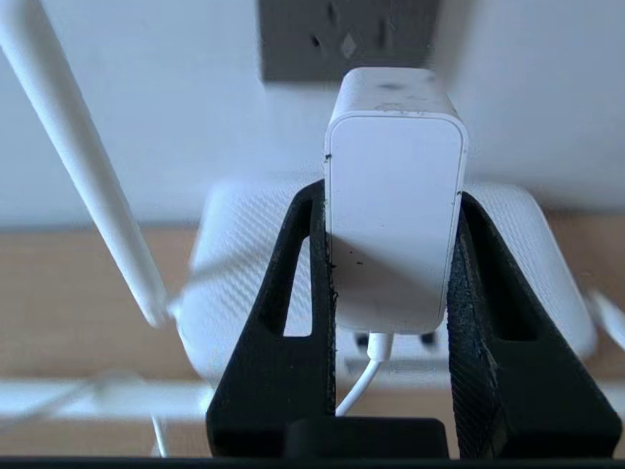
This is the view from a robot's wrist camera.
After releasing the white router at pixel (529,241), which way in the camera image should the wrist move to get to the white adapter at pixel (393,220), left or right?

Left

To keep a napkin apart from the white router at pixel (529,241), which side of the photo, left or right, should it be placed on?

Left

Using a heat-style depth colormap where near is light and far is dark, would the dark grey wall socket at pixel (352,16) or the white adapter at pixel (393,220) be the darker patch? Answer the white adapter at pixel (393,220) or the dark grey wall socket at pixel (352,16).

The dark grey wall socket

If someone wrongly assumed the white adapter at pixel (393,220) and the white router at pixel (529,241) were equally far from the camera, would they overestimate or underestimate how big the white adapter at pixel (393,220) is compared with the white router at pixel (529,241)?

Overestimate

